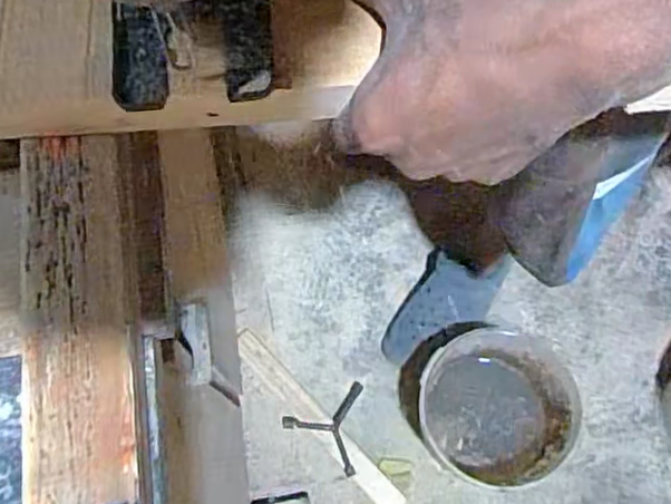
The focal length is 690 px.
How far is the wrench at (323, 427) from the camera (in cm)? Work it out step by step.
Edge pixels: (353, 382), (353, 475)
True span across the view ≈ 13.9 cm
Span in the image = 475 - 382 = 93 px
Distance = focal length * true span / span in the image = 690 * 13.9 / 93 = 103.1 cm
